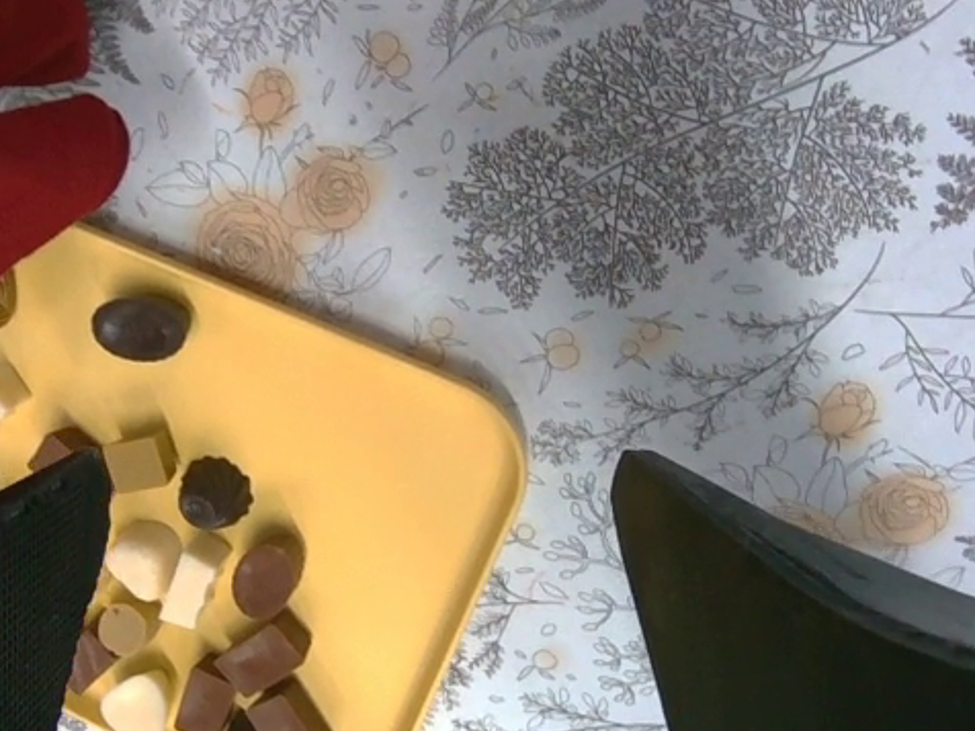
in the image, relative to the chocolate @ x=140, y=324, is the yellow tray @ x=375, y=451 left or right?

right

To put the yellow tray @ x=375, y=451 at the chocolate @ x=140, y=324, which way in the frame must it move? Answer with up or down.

up

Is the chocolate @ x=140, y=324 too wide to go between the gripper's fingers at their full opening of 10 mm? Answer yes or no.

Yes

